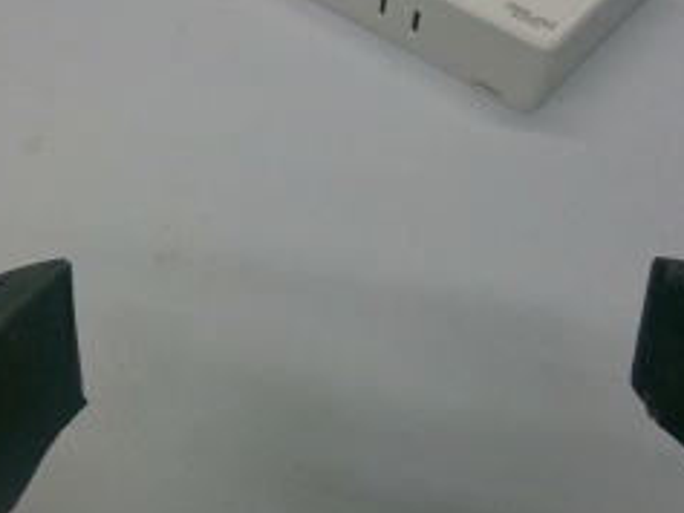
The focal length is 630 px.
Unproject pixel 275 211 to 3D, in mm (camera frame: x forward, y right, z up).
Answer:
(166, -18, 12)

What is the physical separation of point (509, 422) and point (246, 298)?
0.07 metres

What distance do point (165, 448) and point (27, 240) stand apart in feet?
0.22

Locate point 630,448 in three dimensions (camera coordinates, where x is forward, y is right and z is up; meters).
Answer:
(0.139, 0.061, -0.041)

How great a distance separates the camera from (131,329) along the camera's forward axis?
14.6cm

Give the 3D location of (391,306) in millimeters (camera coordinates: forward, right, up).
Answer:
(153, 11, -12)

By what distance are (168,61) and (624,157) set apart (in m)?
0.14

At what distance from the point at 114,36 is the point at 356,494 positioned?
6.36 inches

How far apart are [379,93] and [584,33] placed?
0.06m

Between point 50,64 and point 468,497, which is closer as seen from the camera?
point 468,497

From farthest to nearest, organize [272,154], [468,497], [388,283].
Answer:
1. [272,154]
2. [388,283]
3. [468,497]

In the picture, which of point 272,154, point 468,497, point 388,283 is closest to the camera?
point 468,497

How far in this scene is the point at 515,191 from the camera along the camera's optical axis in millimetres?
174

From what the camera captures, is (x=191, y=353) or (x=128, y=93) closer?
(x=191, y=353)

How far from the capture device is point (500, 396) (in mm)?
143

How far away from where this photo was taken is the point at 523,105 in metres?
0.19

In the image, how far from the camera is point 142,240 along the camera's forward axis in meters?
0.16

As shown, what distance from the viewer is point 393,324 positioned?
0.494 feet

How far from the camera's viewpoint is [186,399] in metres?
0.14

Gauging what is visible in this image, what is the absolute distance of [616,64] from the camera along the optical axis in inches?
7.99

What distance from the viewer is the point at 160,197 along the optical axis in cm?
16.7

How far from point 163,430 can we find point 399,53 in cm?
13.6

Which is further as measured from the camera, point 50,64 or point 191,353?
point 50,64
